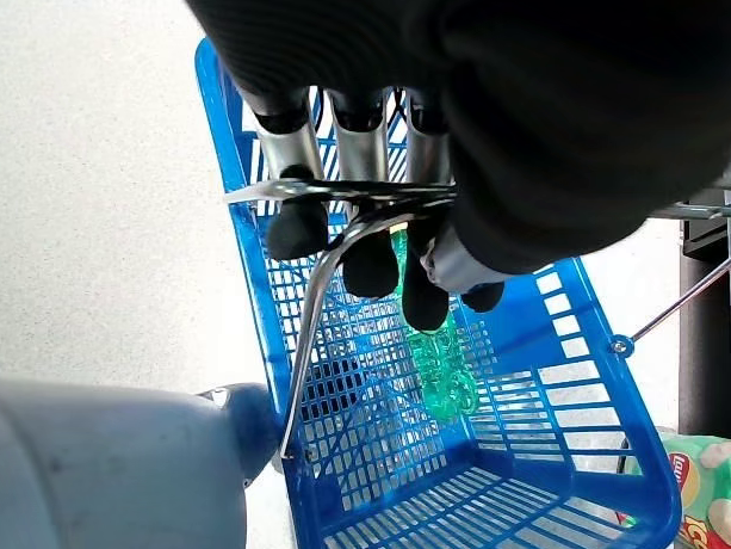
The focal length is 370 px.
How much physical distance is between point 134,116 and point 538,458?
62.2 cm

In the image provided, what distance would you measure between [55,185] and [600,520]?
652mm

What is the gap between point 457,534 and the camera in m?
0.33

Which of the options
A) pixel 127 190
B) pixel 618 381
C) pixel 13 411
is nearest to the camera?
pixel 13 411

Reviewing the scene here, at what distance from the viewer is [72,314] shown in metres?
0.40

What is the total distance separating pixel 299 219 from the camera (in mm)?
123

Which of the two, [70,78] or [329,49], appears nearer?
[329,49]

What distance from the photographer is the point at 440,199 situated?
123 mm

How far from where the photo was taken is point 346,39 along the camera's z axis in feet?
0.23

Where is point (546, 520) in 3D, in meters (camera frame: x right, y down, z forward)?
(0.166, 0.226, 0.327)

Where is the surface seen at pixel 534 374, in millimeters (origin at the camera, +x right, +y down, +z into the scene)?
(187, 110, 405)

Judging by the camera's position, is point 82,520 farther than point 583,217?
Yes

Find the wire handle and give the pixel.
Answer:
[334,195]

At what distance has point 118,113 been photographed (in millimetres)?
470

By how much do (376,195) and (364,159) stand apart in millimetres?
21

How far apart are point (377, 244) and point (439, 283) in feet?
0.10

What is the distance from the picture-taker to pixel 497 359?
1.464 feet

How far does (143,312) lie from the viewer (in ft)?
1.38
